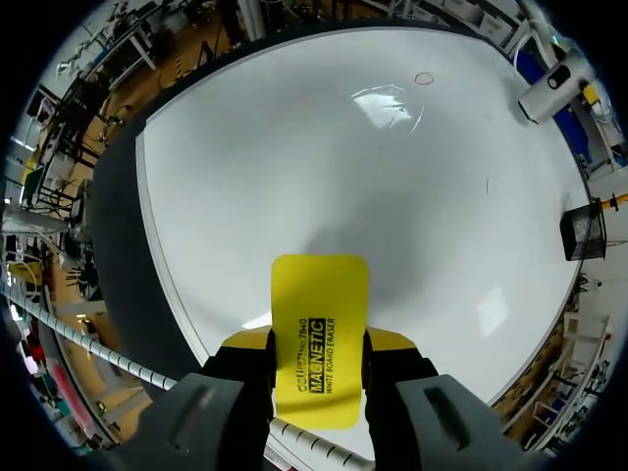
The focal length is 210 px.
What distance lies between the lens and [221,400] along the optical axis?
42 mm

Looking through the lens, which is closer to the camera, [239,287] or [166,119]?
[239,287]

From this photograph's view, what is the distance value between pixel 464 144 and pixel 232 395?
274 mm

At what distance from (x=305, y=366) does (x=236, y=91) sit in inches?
10.68

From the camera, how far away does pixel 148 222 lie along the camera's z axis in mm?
168

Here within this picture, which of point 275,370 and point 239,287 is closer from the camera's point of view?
point 275,370

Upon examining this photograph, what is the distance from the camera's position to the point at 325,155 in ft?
0.558

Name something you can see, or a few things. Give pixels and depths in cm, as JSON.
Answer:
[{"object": "eraser", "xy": [320, 324], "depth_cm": 8.9}]

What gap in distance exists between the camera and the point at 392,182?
16.6cm

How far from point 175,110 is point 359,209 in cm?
27.3

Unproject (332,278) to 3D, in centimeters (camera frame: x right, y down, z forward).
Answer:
(0.6, 1.7, 9.3)

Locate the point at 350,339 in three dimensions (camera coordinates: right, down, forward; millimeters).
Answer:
(15, 46, 88)

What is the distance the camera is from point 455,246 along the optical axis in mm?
158

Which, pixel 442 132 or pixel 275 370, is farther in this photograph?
pixel 442 132

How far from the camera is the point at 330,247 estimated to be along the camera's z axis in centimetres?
16.1

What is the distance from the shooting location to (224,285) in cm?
15.9

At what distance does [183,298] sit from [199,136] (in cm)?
16.9

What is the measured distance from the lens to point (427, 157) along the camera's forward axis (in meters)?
0.169
